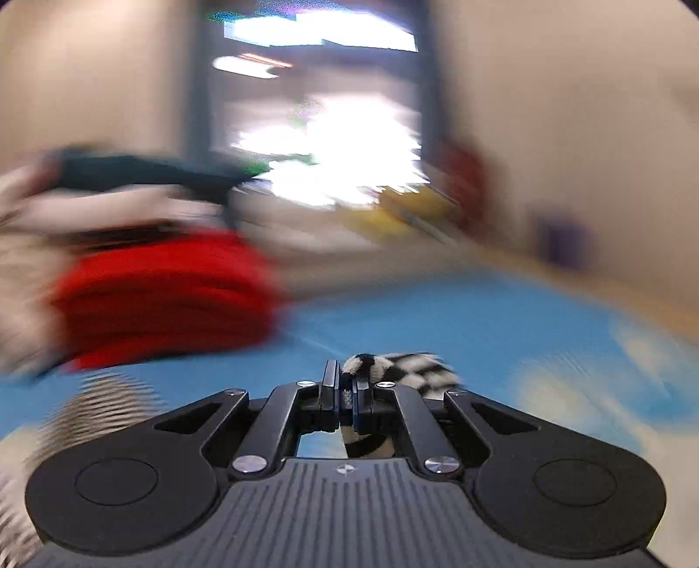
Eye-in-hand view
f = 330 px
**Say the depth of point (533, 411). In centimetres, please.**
38.6cm

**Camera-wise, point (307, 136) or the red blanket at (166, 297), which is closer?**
The red blanket at (166, 297)

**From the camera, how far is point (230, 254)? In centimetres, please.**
67.5cm

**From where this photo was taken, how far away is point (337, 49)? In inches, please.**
69.3in

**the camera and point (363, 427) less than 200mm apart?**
Yes

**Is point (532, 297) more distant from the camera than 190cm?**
No

